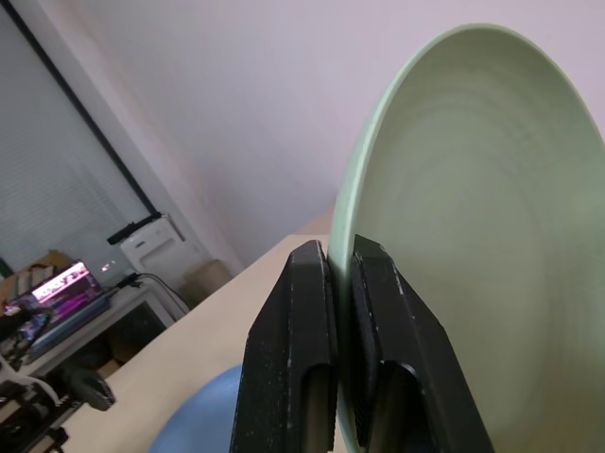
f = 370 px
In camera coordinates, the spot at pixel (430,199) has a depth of 13.3 cm.
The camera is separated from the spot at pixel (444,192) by 13.7 cm.
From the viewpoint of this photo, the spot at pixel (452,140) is 13.9 cm away.
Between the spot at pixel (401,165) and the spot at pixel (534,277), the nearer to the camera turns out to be the spot at pixel (401,165).
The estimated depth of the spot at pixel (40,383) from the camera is 26.1 cm.
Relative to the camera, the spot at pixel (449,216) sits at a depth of 13.9 cm.
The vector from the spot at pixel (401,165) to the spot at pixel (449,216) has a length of 3.2 cm.
